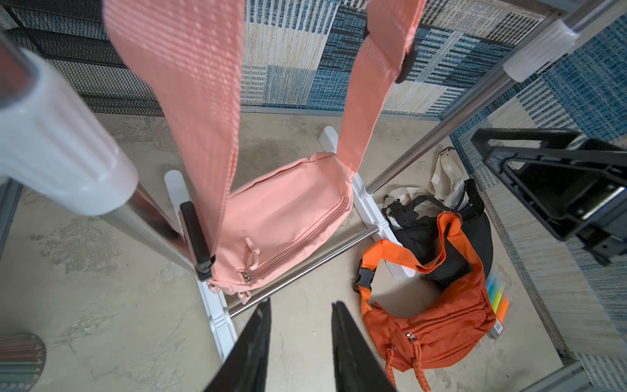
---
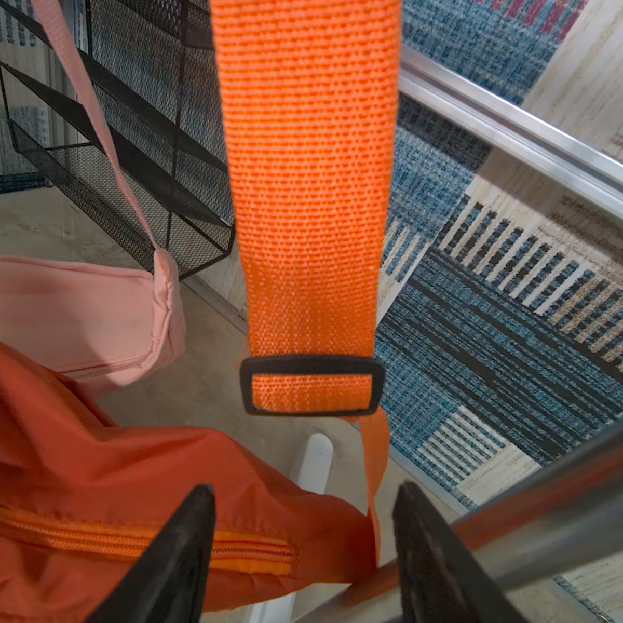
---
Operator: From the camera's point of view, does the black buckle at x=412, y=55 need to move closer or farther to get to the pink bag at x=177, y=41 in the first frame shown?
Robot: closer
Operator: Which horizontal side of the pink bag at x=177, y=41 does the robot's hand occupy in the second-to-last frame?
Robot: right
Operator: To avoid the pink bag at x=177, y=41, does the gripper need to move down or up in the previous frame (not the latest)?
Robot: down
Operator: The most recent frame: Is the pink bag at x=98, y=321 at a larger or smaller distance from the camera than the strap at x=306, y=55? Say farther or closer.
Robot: farther
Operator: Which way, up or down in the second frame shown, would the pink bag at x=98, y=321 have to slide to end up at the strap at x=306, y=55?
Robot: up
